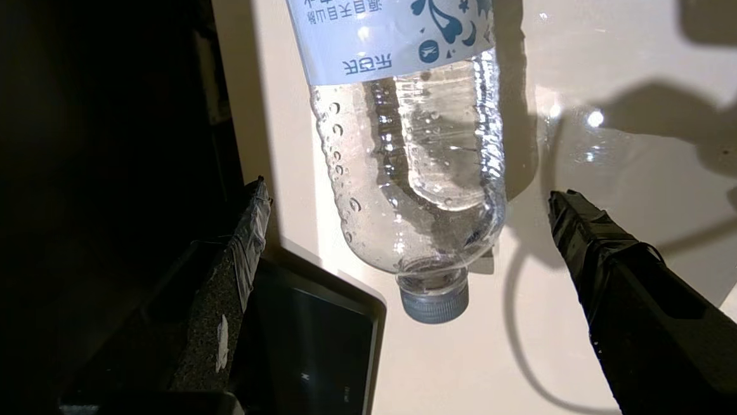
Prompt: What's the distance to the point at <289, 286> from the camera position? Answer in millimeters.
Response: 317 millimeters or so.

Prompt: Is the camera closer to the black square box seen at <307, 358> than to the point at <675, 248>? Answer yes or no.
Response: no

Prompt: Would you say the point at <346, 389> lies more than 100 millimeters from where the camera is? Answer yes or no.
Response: yes

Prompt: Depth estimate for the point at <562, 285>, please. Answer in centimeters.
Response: The point at <562, 285> sits about 21.2 centimeters away.

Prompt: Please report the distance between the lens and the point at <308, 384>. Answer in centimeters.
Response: That's 37.6 centimeters.

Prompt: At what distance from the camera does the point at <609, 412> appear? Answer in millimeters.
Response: Roughly 237 millimeters.

